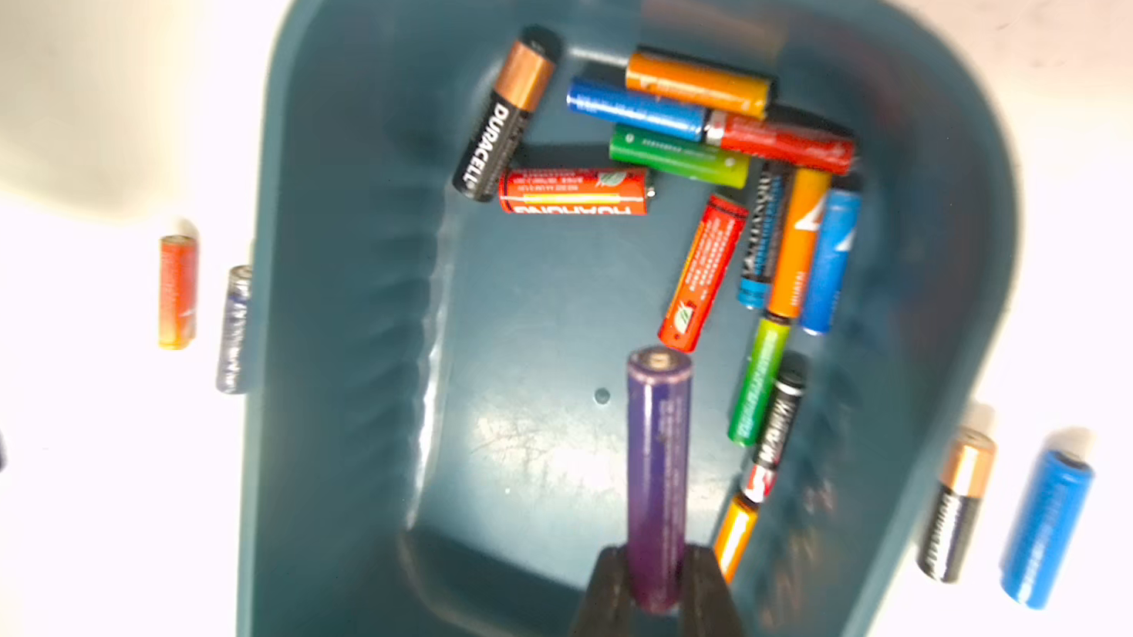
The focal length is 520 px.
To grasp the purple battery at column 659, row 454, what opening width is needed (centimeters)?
1.0 cm
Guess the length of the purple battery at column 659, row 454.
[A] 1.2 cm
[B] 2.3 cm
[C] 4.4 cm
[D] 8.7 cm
[C] 4.4 cm
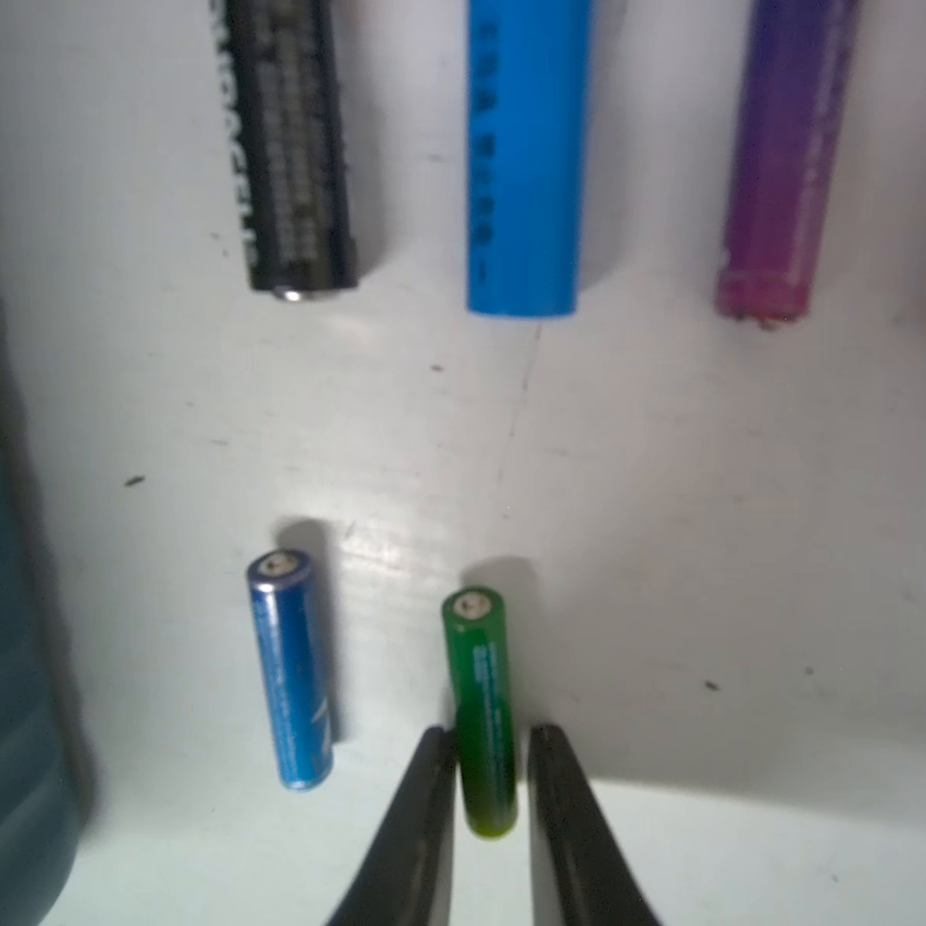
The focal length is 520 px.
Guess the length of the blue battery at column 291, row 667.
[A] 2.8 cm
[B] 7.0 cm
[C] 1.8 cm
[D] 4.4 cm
[D] 4.4 cm
